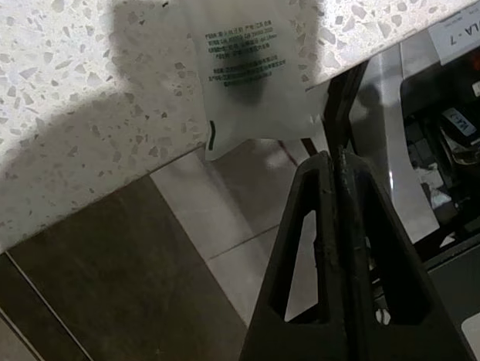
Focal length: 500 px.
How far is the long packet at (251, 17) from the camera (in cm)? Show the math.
True size ~ 3.2 cm
Opposite edges: (191, 32), (289, 9)
Size in pixels = sqrt((289 - 191)**2 + (32 - 9)**2) = 101 px
Distance from the camera = focal length * true size / size in pixels = 500 * 3.2 / 101 = 15.8 cm
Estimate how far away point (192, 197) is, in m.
1.124
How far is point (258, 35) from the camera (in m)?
0.153
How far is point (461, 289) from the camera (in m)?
0.290
